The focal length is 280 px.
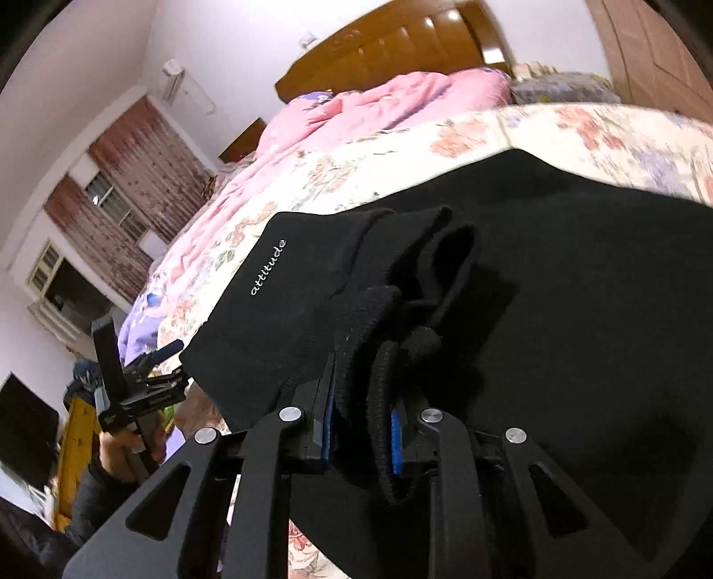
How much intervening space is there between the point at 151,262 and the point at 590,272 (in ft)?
16.067

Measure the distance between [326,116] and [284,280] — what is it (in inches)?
57.44

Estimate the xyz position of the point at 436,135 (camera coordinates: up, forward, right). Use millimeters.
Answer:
(249, 358, 121)

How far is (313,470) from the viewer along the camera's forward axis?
0.210ft

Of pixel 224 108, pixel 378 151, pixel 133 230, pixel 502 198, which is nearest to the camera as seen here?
pixel 502 198

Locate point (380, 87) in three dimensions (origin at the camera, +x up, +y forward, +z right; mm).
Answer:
(1162, 1192, 120)

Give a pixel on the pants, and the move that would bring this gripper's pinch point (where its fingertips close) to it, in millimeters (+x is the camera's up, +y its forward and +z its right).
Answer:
[535, 312], offset (28, 7, 102)

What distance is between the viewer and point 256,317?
0.718ft

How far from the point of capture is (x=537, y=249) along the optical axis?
0.505 feet

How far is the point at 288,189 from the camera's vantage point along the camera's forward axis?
0.590 metres

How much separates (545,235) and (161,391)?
35.5 cm

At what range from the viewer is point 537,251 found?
15.4 centimetres

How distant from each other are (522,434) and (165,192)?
5.026 metres

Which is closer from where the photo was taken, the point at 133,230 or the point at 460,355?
the point at 460,355

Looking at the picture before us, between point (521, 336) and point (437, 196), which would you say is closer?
point (521, 336)

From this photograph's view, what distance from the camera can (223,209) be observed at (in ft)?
3.659

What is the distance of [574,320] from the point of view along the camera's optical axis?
0.389ft

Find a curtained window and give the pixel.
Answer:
[129,193]

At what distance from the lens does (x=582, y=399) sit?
96mm
